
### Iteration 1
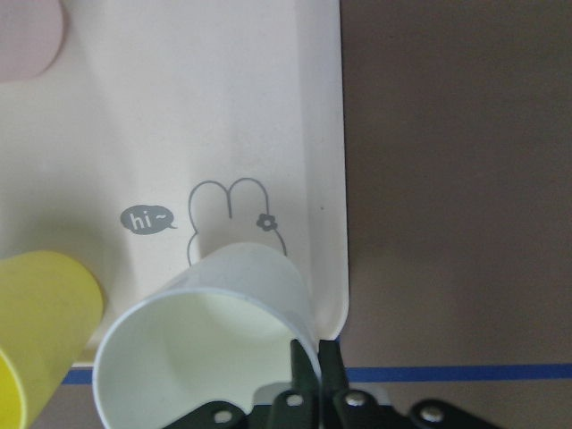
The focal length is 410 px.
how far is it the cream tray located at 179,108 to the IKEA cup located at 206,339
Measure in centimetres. The distance from the cream tray located at 179,108 to the IKEA cup located at 206,339 is 11.5 cm.
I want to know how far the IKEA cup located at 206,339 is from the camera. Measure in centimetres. The IKEA cup located at 206,339 appears at a camera distance of 20.3 cm.
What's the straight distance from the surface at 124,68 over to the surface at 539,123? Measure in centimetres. The straight-line distance between the surface at 124,68 and the surface at 539,123 is 20.2 cm.
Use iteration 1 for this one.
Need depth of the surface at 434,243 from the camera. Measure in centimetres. Along the camera's viewing axis, the surface at 434,243 is 21.8 cm out.

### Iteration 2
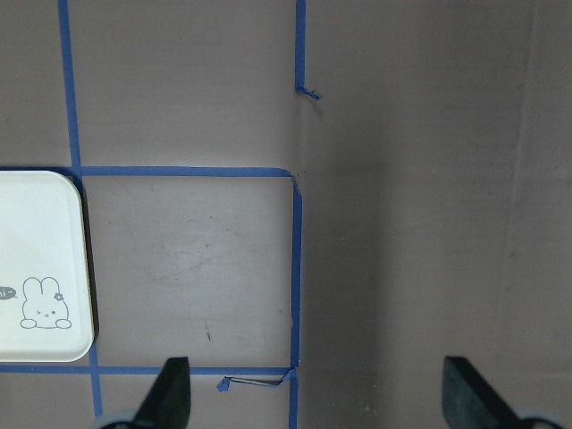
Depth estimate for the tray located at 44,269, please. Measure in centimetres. The image puts the tray located at 44,269 at a depth of 47.1 cm.
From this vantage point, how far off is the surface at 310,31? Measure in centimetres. Along the camera's viewing axis, the surface at 310,31 is 42.2 cm out.
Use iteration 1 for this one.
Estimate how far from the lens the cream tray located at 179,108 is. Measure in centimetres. The cream tray located at 179,108 is at a depth of 20.4 cm.
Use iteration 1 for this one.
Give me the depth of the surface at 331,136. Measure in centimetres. The distance from the camera to the surface at 331,136 is 20.2 cm.
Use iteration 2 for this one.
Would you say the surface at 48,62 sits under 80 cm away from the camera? Yes
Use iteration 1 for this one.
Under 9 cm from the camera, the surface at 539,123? No
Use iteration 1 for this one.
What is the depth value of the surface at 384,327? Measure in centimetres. The surface at 384,327 lies at roughly 23.2 cm from the camera.
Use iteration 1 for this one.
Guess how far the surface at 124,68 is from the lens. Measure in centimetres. The distance from the camera to the surface at 124,68 is 20.0 cm.
